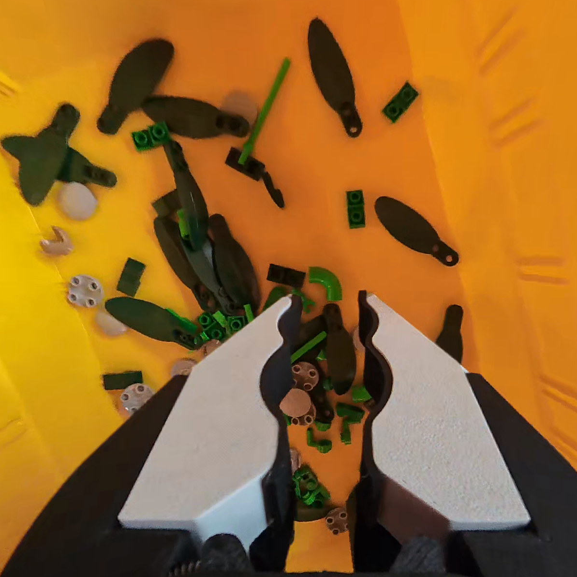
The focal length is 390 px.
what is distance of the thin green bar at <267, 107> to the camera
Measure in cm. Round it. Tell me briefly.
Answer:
The depth of the thin green bar at <267, 107> is 18 centimeters.
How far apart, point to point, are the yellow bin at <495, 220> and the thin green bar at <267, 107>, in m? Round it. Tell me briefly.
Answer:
From the yellow bin at <495, 220> to the thin green bar at <267, 107> it is 0.11 meters.
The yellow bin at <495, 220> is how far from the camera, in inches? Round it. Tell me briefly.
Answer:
Seen from the camera, the yellow bin at <495, 220> lies at a depth of 6 inches.
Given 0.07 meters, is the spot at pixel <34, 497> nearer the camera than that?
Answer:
No
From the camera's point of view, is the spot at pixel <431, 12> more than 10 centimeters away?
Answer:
Yes
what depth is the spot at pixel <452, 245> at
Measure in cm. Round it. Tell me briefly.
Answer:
From the lens, the spot at pixel <452, 245> is about 18 centimeters away.
